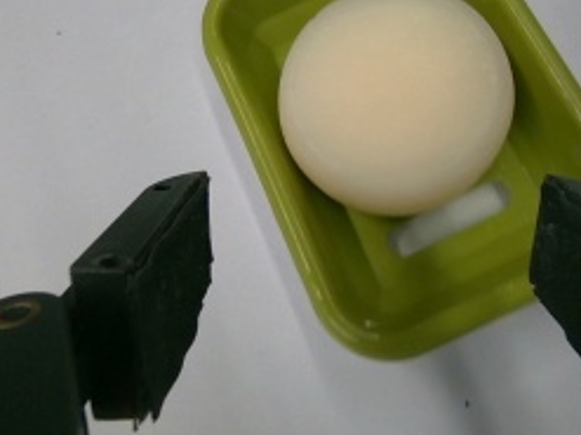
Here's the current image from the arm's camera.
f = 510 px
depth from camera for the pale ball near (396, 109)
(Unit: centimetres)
13 cm
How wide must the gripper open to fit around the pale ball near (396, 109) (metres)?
0.06 m
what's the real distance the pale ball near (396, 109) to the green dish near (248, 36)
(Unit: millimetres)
69 mm
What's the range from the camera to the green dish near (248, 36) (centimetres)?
18 cm
